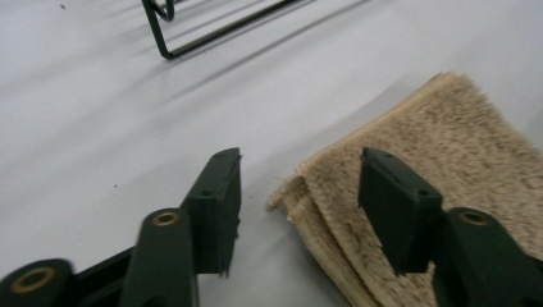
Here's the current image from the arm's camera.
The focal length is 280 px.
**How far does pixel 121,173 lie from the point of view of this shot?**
12.9 cm.

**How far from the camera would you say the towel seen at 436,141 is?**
14.1 cm.

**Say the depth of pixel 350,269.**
9.8 cm.

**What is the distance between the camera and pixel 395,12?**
20.9 cm.

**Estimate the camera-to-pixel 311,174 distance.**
10.3 cm.

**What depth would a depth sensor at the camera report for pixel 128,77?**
15.3 cm.

